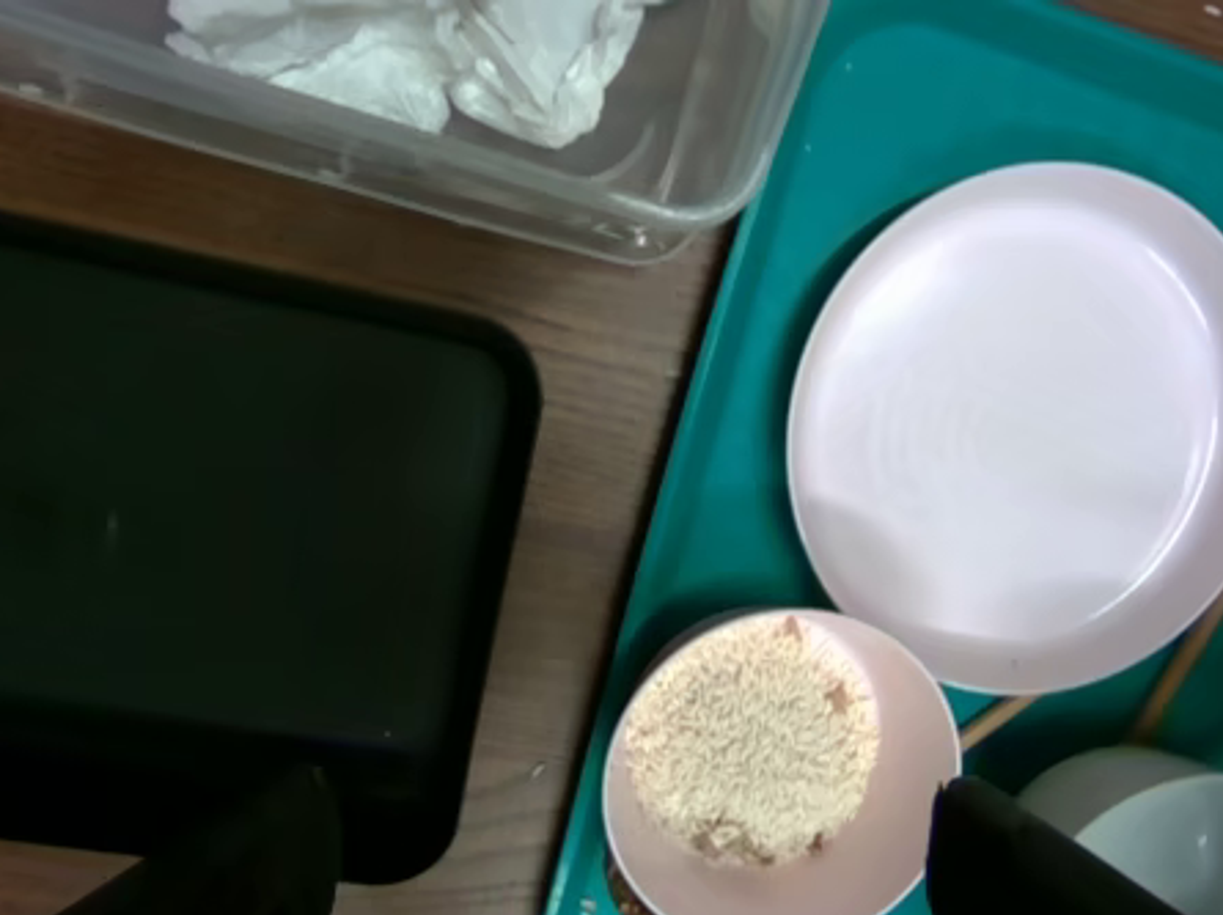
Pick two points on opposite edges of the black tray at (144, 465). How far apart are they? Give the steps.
Real span ≈ 20.3 cm
Opposite edges: (37, 839), (155, 251)
Apparent span = √((155 − 37)² + (839 − 251)²) = 600 px
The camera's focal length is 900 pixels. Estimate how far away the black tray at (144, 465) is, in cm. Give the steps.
Depth = focal length × real span / apparent span = 900 × 20.3 / 600 = 30.4 cm
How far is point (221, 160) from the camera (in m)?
0.284
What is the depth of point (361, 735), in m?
0.316
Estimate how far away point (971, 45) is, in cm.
30.7
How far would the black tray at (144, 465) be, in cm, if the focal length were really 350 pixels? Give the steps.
Depth = focal length × real span / apparent span = 350 × 20.3 / 600 = 11.8 cm
